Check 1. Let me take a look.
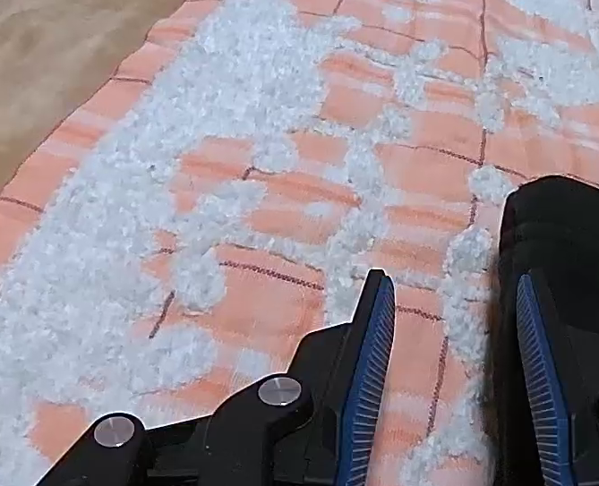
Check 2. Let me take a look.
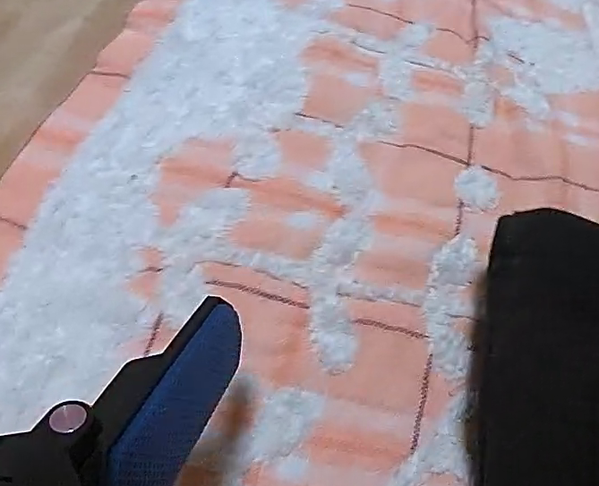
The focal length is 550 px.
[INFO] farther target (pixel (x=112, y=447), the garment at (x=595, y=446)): The garment at (x=595, y=446)
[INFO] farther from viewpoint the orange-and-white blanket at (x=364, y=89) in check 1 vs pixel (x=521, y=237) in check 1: The orange-and-white blanket at (x=364, y=89) in check 1
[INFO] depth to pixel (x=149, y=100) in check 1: 21.0 cm
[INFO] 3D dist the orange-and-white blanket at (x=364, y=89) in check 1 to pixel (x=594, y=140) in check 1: 10.5 cm
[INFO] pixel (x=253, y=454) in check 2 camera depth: 14.5 cm
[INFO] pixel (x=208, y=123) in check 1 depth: 20.4 cm
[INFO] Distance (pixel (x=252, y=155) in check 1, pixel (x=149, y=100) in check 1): 5.2 cm
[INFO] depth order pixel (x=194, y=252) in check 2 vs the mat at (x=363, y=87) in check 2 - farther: The mat at (x=363, y=87) in check 2
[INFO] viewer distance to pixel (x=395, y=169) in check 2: 19.4 cm
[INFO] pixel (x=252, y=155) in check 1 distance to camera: 19.6 cm
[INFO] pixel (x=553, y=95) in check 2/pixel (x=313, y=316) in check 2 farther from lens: Pixel (x=553, y=95) in check 2
